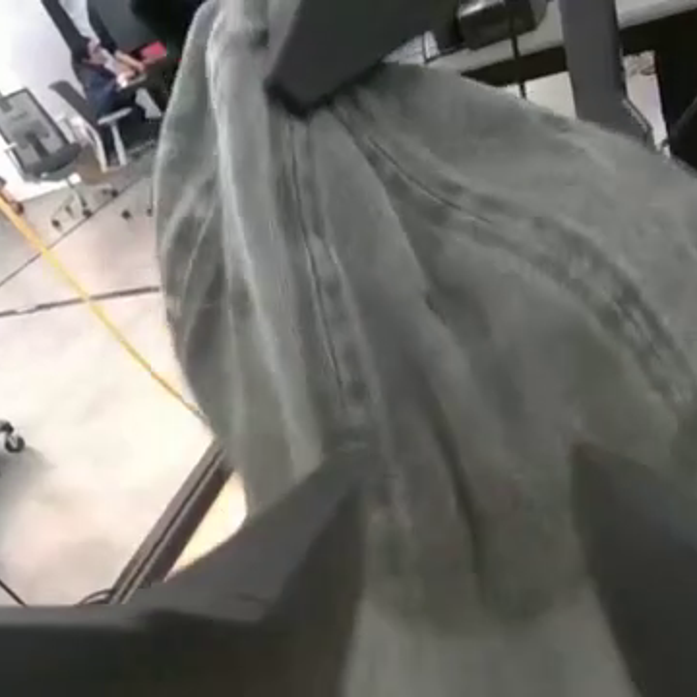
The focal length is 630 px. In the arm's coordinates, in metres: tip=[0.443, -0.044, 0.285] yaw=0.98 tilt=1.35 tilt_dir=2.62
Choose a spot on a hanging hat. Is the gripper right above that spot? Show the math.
Hanging hat: at (457, 289)
Spot straight below the gripper: (461, 464)
Gap right in the picture ≈ 0.008 m
Gap up in the picture ≈ 0.020 m
Picture right, in the arm's axes = (cos(yaw), sin(yaw)) = (cos(0.98), sin(0.98)) = (0.557, 0.830)
Picture up, in the arm's axes = (-sin(yaw), cos(yaw)) = (-0.830, 0.557)
Move = gap right × picture right + gap up × picture up = 0.008 × (0.557, 0.830) + 0.020 × (-0.830, 0.557) = (-0.012, 0.018) m
Goal = tip + move = (0.443, -0.044) + (-0.012, 0.018) = (0.431, -0.026) m
Distance to move = √((-0.012)² + 0.018²) = 0.022 m
Lined up (within 0.02 m)? 0.022 ≥ 0.02, so no
